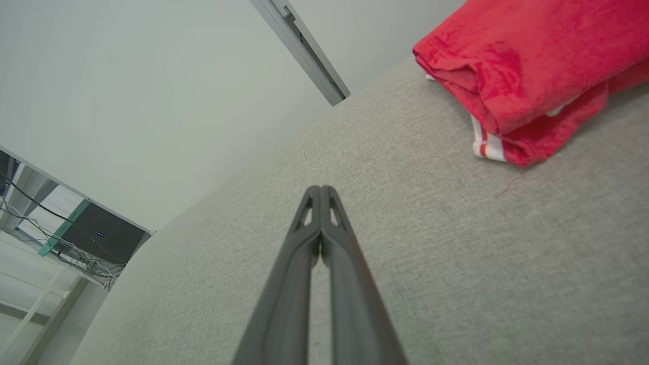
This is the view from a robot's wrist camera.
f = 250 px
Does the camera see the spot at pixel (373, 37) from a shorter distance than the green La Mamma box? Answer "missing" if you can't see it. missing
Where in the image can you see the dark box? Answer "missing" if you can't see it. (101, 232)
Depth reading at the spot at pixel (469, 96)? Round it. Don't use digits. seventeen centimetres
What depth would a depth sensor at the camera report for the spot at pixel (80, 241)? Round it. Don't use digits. one hundred fifty-two centimetres
